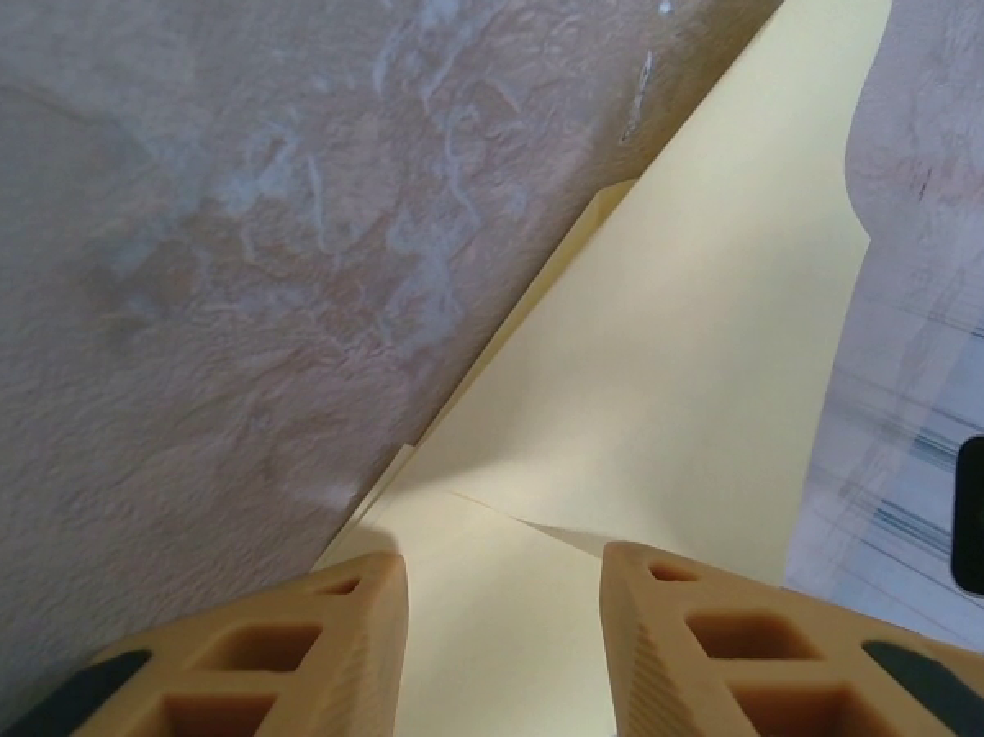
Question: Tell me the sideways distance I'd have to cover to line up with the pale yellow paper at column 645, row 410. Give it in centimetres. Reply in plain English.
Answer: The horizontal offset in the image from the tool tip to the pale yellow paper at column 645, row 410 is 3.0cm to the right.

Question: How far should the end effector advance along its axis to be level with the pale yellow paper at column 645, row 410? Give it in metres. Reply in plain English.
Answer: To be level with the pale yellow paper at column 645, row 410, the gripper must still advance 0.041m.

